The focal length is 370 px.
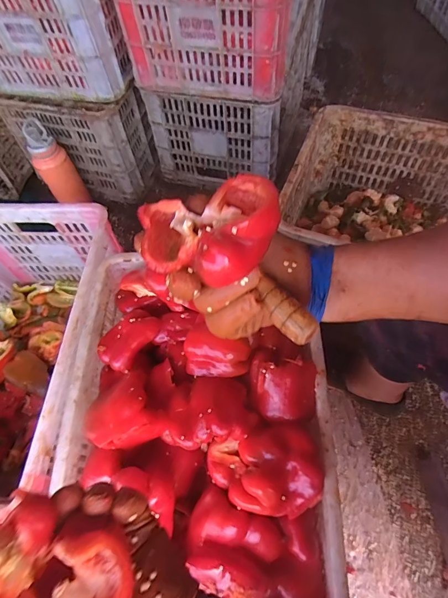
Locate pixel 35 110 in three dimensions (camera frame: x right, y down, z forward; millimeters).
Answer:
(-447, -447, 868)

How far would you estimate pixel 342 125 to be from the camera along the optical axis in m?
0.794

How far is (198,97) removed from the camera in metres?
0.827

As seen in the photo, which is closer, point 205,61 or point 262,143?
point 205,61

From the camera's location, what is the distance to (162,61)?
774 mm

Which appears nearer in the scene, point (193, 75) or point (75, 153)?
point (193, 75)

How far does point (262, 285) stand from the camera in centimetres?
29.4

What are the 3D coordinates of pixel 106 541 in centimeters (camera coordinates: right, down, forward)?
(-7.1, 14.6, 22.0)

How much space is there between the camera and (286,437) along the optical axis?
0.460 m

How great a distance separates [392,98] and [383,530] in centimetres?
124.1

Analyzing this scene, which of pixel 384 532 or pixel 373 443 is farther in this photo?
pixel 373 443

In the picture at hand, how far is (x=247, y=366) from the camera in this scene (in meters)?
0.523

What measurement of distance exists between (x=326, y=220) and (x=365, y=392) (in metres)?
0.406

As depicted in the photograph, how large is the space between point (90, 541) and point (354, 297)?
0.262 m

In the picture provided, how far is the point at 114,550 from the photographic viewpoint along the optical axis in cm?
21.7

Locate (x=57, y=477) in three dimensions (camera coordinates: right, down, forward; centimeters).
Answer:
(-21.3, 22.8, 46.8)

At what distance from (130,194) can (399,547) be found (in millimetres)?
1027

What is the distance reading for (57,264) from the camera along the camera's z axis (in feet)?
2.805

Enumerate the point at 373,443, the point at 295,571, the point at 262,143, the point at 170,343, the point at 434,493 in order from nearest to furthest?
the point at 295,571 → the point at 170,343 → the point at 434,493 → the point at 373,443 → the point at 262,143

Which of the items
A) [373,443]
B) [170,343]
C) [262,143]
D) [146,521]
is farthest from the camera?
[262,143]

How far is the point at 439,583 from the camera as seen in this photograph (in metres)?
0.615

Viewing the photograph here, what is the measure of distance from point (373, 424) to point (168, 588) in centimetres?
61.3
